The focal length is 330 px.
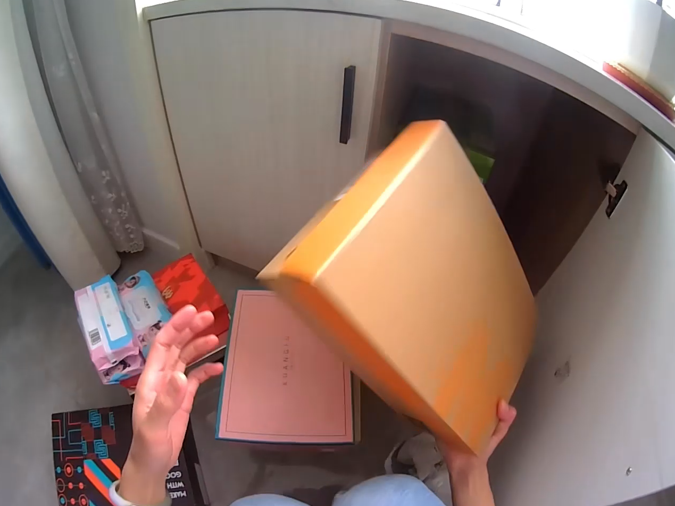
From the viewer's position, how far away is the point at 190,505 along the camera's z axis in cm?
41.9

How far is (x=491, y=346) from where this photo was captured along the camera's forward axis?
335mm

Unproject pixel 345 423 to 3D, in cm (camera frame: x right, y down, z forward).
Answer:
(1.7, 25.9, 45.2)

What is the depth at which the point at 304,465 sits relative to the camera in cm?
108.3

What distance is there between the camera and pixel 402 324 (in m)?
0.265

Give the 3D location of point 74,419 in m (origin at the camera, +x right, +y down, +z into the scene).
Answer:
(-0.542, 0.351, 0.453)

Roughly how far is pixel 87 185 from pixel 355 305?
0.788 metres

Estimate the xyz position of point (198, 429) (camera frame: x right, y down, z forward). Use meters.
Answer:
(-0.300, 0.393, 0.600)

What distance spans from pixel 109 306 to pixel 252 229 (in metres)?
0.336

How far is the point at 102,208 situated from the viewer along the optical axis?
70.3 cm

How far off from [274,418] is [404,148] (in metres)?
0.411

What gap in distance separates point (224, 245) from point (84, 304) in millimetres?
359

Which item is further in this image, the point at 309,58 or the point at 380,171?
the point at 309,58

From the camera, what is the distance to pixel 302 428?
0.443 m

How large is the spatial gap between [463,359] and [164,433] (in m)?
0.286

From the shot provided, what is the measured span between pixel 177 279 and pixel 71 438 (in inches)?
17.32

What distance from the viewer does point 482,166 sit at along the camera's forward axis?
25.60 inches

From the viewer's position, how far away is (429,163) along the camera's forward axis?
28.9cm

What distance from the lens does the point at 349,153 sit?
0.482 m
